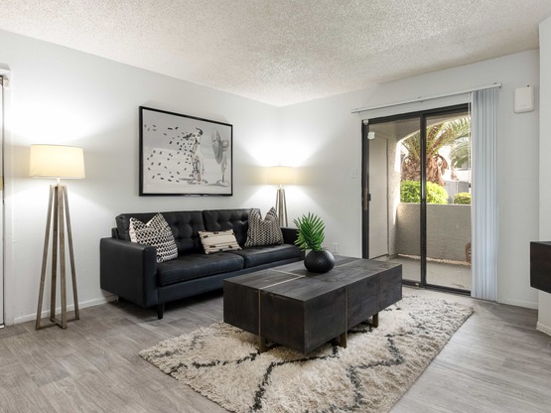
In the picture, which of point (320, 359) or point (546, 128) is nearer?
point (320, 359)

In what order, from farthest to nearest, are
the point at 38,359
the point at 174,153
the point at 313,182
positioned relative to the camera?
1. the point at 313,182
2. the point at 174,153
3. the point at 38,359

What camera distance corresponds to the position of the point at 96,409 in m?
1.74

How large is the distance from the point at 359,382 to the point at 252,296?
2.72 feet

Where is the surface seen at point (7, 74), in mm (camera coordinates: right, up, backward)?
(-2257, 1111, -2932)

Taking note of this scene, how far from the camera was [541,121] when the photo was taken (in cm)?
257

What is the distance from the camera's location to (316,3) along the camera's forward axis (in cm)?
244

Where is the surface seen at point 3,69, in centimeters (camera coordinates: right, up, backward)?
(-227, 115, -291)

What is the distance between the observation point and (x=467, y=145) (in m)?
3.58

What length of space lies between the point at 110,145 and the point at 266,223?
1963 mm

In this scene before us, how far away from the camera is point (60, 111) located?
10.6 ft

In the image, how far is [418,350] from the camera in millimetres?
2216

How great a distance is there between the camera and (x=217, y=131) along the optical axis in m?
4.49

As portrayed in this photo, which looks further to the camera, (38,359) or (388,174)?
(388,174)

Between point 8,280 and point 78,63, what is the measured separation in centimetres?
209

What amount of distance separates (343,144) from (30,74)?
351cm

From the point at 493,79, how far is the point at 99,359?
4.28m

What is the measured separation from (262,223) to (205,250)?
2.81 ft

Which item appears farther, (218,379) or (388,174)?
(388,174)

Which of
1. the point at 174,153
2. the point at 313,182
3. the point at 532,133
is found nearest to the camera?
the point at 532,133

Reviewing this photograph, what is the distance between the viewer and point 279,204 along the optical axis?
515 cm

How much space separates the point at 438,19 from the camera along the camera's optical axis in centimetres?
262

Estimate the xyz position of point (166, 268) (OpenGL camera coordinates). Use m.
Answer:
(-0.95, -0.54, -2.98)
